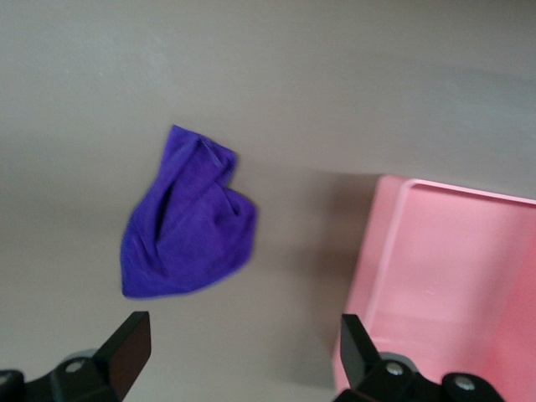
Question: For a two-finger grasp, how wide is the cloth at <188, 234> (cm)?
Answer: roughly 16.0 cm

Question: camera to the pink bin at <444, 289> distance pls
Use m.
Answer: The depth is 0.459 m.

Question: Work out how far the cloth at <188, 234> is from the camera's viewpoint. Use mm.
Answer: The camera is 417 mm from the cloth at <188, 234>.

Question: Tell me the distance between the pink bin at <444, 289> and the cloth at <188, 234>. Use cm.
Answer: Roughly 36.5 cm in a straight line.

